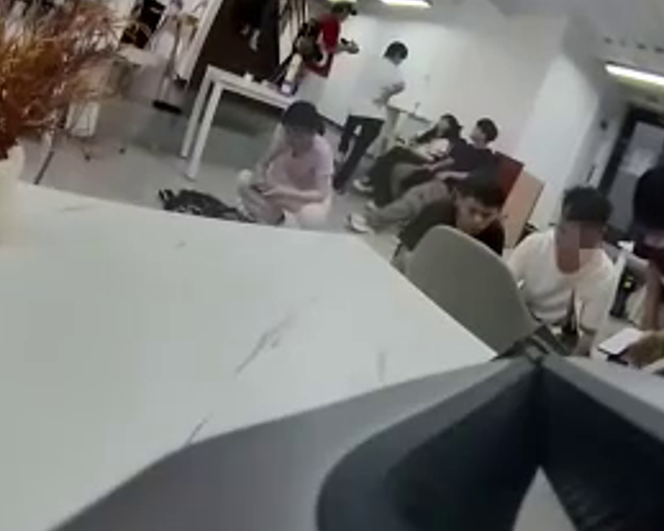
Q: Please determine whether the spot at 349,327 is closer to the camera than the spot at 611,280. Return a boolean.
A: True
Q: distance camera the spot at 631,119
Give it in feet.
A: I'd estimate 12.2 ft.
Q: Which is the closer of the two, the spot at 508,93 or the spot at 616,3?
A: That would be the spot at 616,3.
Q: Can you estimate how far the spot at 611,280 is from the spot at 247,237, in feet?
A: It's about 4.6 ft.
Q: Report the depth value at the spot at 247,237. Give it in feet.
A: 2.0 ft or so.
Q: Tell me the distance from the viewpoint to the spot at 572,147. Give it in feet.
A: Looks like 12.9 ft.
